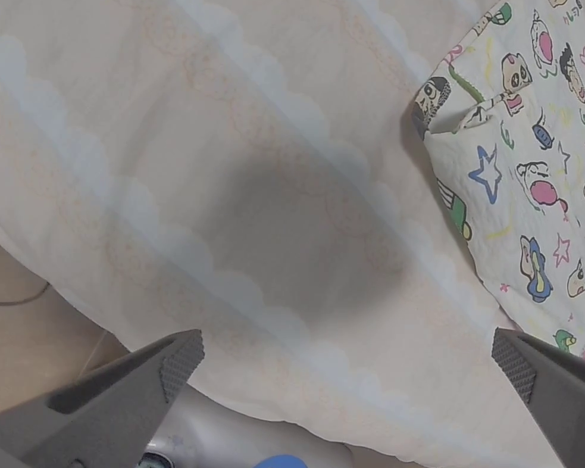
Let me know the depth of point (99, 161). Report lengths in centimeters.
11.3 cm
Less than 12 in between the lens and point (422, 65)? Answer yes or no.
yes
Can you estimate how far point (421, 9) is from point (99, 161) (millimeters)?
190 mm
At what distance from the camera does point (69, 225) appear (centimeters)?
11.6 cm
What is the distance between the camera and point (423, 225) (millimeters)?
159 mm
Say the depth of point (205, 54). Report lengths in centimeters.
11.8 cm
